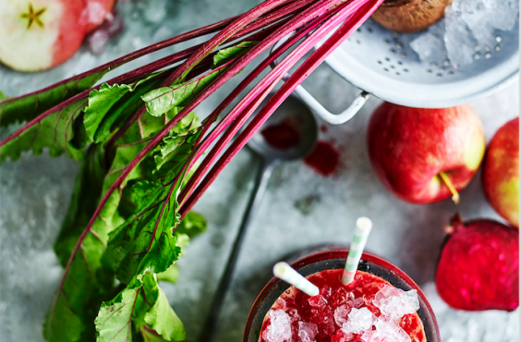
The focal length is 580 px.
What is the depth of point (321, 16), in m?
0.339
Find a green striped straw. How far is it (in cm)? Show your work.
Pixel: (357, 249)
Endpoints: (345, 284), (366, 217)
Size in the image = √((366 − 345)² + (284 − 217)²) = 70 px
Actual size ≈ 3.3 cm
Depth = focal length × actual size ÷ size in the image = 580 × 3.3 ÷ 70 = 27.3 cm
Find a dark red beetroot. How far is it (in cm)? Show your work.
Pixel: (479, 266)
Endpoints: (477, 220), (481, 310)
Size in the image = √((481 − 477)² + (310 − 220)²) = 90 px
Actual size ≈ 6.3 cm
Depth = focal length × actual size ÷ size in the image = 580 × 6.3 ÷ 90 = 40.6 cm
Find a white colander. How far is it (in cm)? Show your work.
Pixel: (415, 76)
Endpoints: (295, 91), (518, 67)
Size in the image = √((518 − 295)² + (91 − 67)²) = 224 px
Actual size ≈ 13.6 cm
Depth = focal length × actual size ÷ size in the image = 580 × 13.6 ÷ 224 = 35.2 cm
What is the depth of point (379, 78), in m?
0.351
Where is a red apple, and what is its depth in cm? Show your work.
Pixel: (425, 150)
Endpoints: (368, 148), (483, 152)
Size in the image = √((483 − 368)² + (152 − 148)²) = 115 px
Actual size ≈ 7.7 cm
Depth = focal length × actual size ÷ size in the image = 580 × 7.7 ÷ 115 = 38.8 cm
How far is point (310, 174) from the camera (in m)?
0.431
